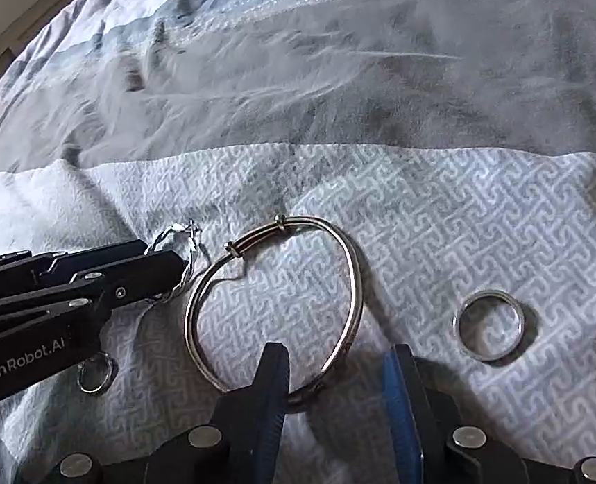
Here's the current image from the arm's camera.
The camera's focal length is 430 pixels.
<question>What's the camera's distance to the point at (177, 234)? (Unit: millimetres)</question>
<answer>~178 mm</answer>
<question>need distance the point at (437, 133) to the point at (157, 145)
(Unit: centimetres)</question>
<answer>~15.1 cm</answer>
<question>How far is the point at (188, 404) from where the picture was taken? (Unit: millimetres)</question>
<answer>~133 mm</answer>
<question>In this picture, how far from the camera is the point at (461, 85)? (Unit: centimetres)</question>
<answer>~16.0 cm</answer>
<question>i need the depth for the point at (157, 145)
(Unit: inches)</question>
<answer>~8.9 in</answer>
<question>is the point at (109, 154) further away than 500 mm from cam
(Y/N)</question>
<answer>N</answer>
